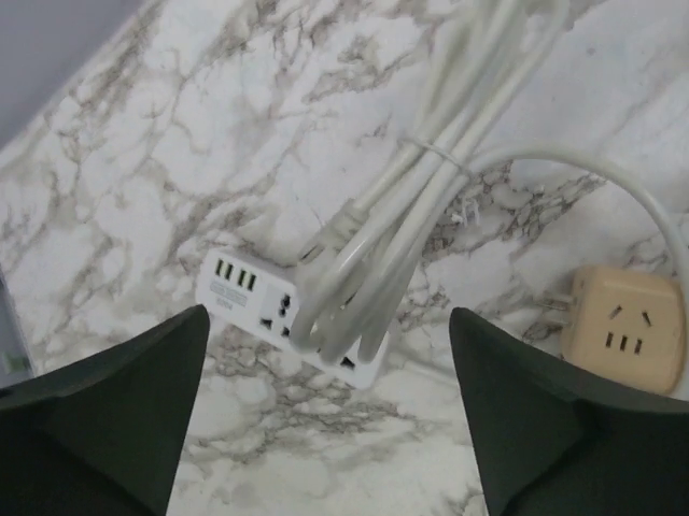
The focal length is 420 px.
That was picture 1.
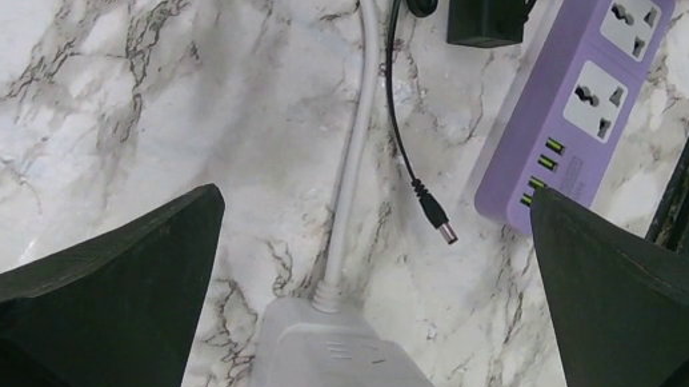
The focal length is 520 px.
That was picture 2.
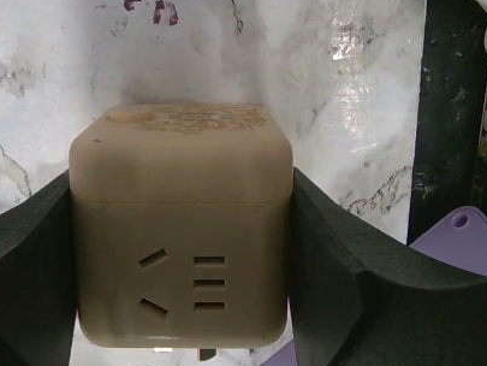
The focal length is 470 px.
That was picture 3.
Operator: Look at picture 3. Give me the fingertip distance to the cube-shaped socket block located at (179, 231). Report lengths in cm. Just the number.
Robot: 3.7
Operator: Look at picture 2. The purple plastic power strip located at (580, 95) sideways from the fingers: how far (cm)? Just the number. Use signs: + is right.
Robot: +10.3
